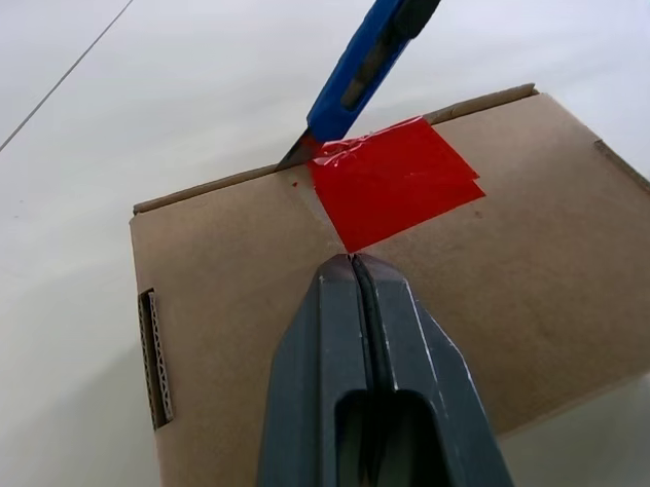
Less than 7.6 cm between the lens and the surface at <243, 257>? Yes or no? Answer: No
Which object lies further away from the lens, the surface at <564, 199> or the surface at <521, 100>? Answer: The surface at <521, 100>
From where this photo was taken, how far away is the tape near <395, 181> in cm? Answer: About 12.7 cm
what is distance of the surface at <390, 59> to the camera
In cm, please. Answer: About 10.4 cm
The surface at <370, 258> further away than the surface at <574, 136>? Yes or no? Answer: No
